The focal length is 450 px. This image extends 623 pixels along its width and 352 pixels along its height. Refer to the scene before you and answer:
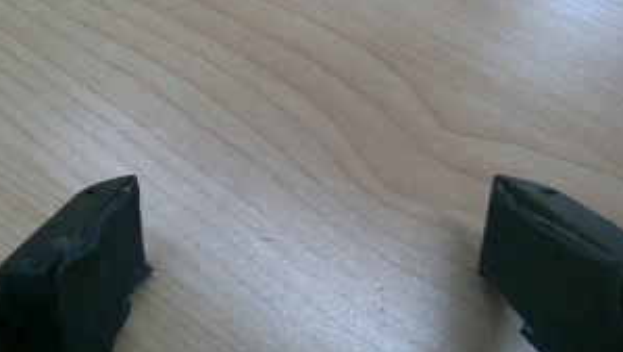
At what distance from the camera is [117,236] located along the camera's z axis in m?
0.077

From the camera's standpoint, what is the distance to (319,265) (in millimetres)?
105

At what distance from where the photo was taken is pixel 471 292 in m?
0.105

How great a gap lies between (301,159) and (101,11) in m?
0.082

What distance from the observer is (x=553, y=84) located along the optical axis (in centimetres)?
13.6

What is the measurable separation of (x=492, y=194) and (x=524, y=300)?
2.0 centimetres

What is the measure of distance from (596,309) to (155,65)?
0.387 feet

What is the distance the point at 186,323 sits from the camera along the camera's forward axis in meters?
0.096

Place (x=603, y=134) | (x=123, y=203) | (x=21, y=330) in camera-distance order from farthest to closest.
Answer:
(x=603, y=134)
(x=123, y=203)
(x=21, y=330)

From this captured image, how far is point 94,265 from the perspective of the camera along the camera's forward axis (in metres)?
0.068

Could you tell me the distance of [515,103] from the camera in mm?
132

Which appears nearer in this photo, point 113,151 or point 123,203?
point 123,203

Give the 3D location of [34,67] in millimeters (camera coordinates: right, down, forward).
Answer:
(-81, -32, 126)

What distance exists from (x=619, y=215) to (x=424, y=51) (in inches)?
2.63

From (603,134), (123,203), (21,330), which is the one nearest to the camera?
(21,330)

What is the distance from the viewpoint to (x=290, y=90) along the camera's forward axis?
12.8 centimetres

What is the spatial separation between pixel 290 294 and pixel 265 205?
0.023m

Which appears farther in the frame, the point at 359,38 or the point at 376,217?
the point at 359,38

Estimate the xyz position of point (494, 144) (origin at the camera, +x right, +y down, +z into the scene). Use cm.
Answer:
(4.8, -0.8, 12.5)

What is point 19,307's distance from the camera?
0.058 m

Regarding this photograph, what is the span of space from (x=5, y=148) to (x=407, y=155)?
10.6cm

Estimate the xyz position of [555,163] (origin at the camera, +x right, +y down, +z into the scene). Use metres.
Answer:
(0.063, -0.003, 0.123)
